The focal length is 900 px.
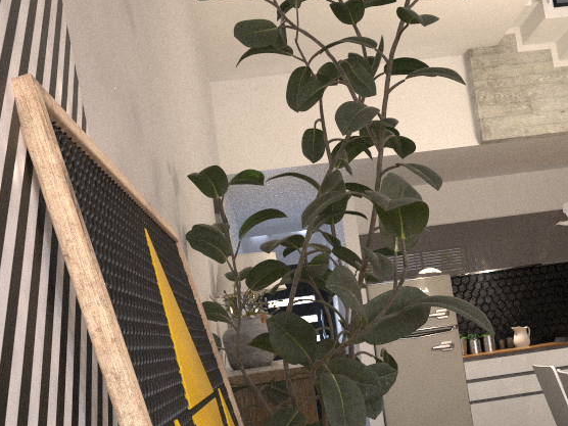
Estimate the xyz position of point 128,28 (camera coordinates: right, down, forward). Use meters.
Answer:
(-0.44, -0.52, 2.58)

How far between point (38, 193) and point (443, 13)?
609cm

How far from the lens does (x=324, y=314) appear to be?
12294 mm

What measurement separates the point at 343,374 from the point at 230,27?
15.3 feet

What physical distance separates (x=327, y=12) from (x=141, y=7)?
12.0 ft

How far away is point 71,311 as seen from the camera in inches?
42.6

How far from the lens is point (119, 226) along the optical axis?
56.2 inches

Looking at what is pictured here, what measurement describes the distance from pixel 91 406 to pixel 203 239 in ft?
8.27

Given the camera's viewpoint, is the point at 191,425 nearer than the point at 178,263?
Yes

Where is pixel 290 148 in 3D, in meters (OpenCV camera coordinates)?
(0.06, -0.55, 7.75)

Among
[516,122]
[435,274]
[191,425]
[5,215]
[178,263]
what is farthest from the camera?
[435,274]

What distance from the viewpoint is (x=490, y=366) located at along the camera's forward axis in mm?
8760

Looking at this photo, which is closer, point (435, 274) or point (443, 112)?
point (443, 112)

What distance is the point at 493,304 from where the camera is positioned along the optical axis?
371 inches

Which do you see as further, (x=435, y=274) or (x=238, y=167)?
(x=435, y=274)

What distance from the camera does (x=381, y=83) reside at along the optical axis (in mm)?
7842

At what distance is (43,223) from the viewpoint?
1042 millimetres

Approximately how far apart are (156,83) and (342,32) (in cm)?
395

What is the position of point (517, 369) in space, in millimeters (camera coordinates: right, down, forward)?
(2292, 1536, 8756)

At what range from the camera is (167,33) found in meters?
3.90

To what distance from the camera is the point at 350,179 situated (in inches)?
343

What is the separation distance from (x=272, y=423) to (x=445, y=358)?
6620 millimetres

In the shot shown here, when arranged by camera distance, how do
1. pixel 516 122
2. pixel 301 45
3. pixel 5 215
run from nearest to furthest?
pixel 5 215 → pixel 301 45 → pixel 516 122
